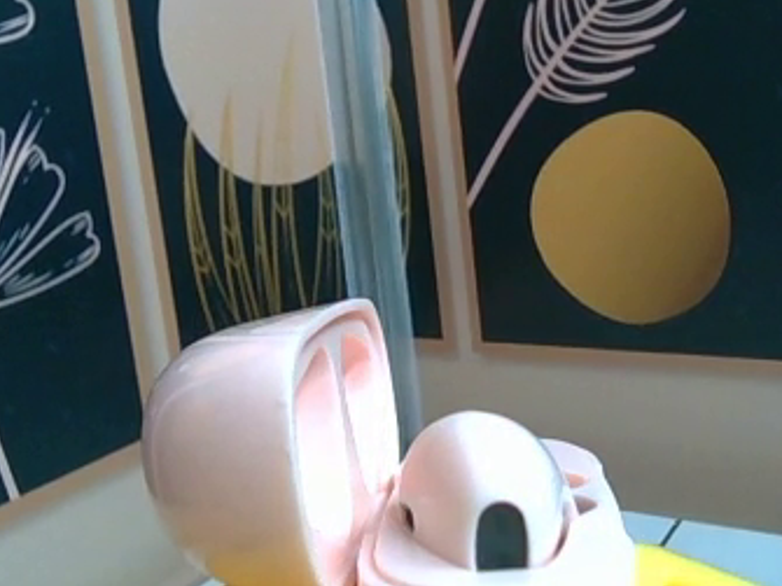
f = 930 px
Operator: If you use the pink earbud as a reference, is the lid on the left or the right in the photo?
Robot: left
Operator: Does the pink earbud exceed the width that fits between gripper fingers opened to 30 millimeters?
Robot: no
